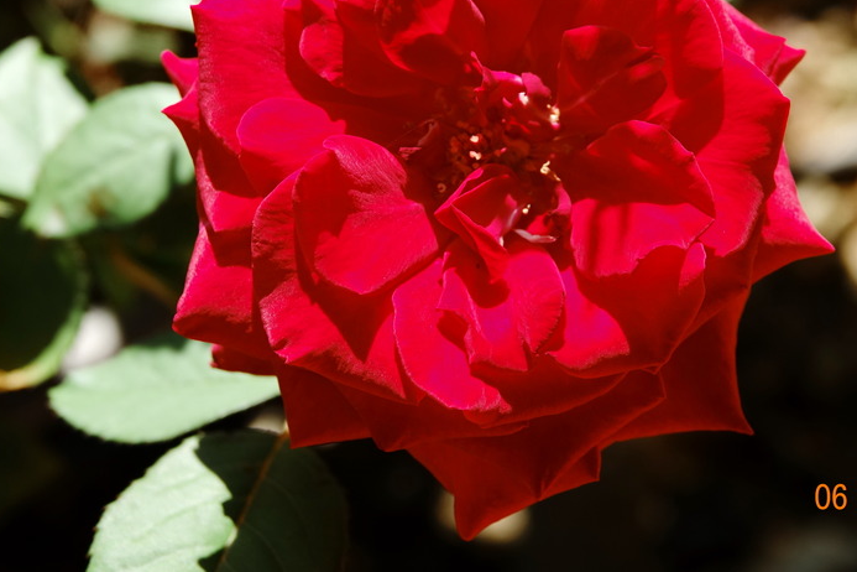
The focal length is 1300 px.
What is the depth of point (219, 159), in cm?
17.0
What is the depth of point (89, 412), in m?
0.208
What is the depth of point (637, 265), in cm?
16.5
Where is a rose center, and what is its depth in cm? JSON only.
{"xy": [492, 136], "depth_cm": 18.6}
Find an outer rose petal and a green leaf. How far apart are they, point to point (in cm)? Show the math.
Outer rose petal: pixel (533, 456), depth ~ 16.9 cm
Green leaf: pixel (155, 393), depth ~ 21.1 cm
Difference in the image plane ~ 6.0 cm
Depth difference = 21.1 - 16.9 = 4.2 cm
Straight-line distance = sqrt(difference in the image plane**2 + depth difference**2) = sqrt(6.0**2 + 4.2**2) = 7.3 cm
